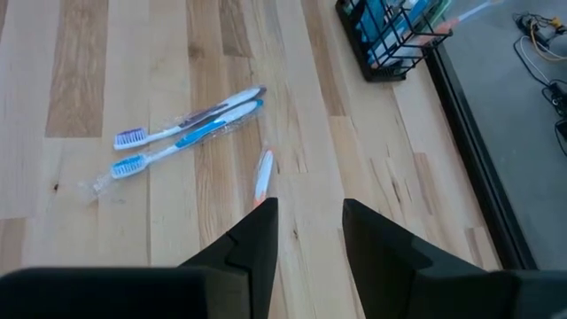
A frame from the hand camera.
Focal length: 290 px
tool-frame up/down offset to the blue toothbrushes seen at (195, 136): 1.1 inches down
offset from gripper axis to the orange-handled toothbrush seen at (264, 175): 1.3 inches left; 3.0 inches down
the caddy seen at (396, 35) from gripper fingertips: 14.1 inches
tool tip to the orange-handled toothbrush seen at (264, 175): 8.6 inches
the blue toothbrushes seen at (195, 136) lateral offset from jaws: 4.2 inches left
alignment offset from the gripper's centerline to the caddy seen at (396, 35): 5.5 inches right; 3.0 inches up
